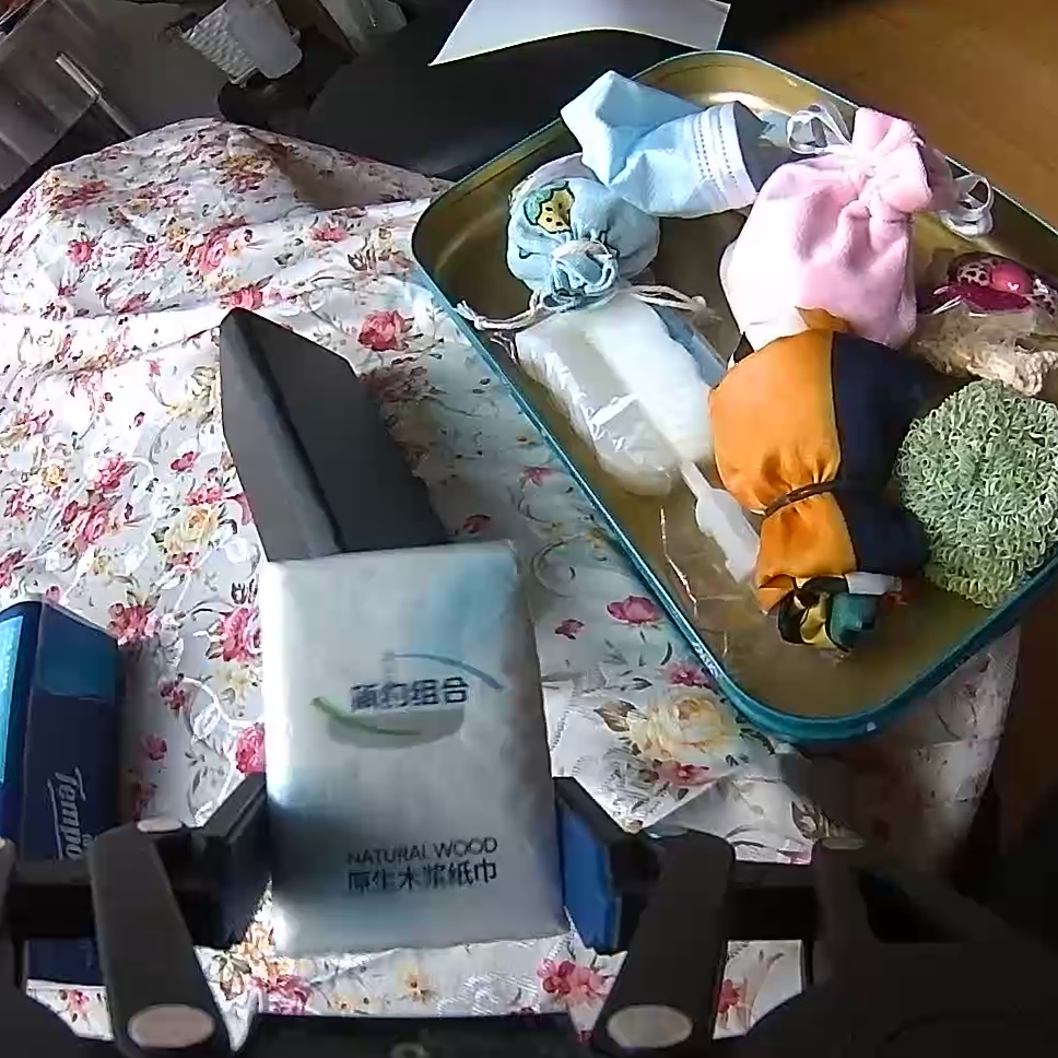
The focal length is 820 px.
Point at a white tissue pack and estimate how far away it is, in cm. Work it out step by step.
Location: (409, 770)
Edge pixels: (388, 550), (421, 946)
Size in the image = √((421 − 388)² + (946 − 550)²) = 397 px
True size ≈ 6.7 cm
Distance from the camera = focal length × true size ÷ size in the image = 820 × 6.7 ÷ 397 = 13.8 cm
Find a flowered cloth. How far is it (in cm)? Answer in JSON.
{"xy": [33, 444], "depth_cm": 46.3}
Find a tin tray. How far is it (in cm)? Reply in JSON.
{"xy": [451, 251], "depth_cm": 34.7}
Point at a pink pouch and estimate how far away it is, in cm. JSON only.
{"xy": [829, 226], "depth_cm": 20.1}
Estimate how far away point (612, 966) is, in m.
0.196
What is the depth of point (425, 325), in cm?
35.2
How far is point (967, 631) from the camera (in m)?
0.192
